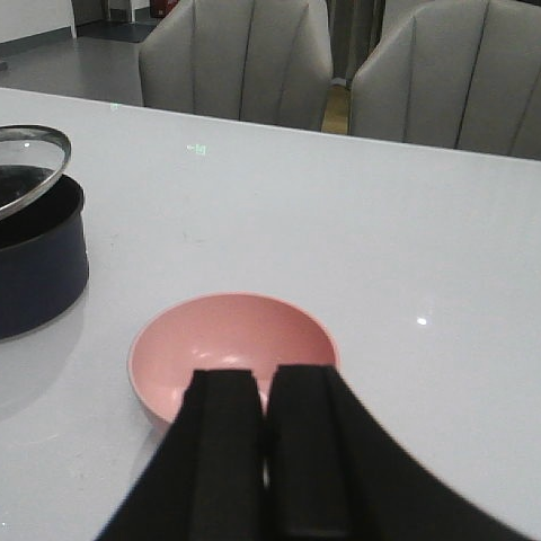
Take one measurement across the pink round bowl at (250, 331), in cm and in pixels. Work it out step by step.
Real size ≈ 13.5 cm
Edge pixels: (129, 376), (324, 329)
Size in pixels = √((324 - 129)² + (376 - 329)²) = 201 px
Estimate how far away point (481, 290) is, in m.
0.531
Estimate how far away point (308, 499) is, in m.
0.081
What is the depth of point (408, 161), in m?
0.807
